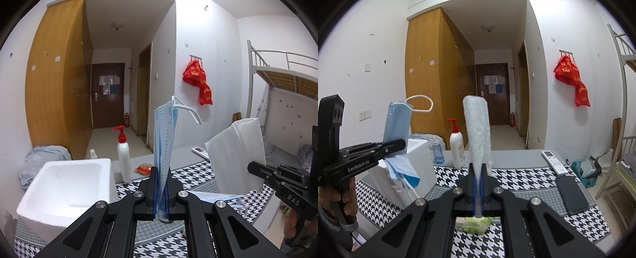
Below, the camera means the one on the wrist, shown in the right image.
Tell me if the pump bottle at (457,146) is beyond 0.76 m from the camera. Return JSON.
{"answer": false}
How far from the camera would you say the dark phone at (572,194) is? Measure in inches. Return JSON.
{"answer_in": 10}
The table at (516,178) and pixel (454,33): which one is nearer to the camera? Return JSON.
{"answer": "table at (516,178)"}
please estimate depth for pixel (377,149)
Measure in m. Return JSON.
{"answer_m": 0.12}
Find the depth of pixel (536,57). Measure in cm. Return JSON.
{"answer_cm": 123}
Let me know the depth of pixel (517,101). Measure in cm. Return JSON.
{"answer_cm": 318}
